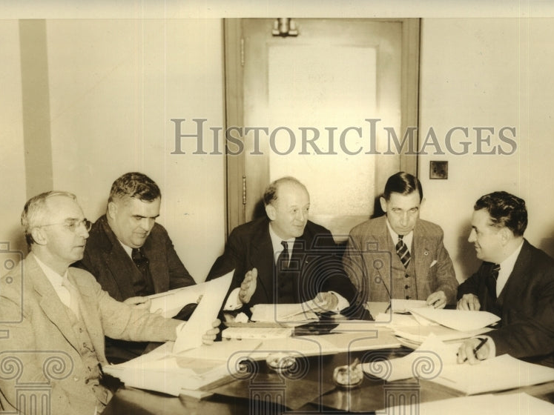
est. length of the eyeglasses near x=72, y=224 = 0.15 metres
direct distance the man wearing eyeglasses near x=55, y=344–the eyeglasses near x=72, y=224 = 0.33 metres
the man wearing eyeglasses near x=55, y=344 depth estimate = 2.51 metres
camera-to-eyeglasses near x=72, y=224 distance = 2.55 metres
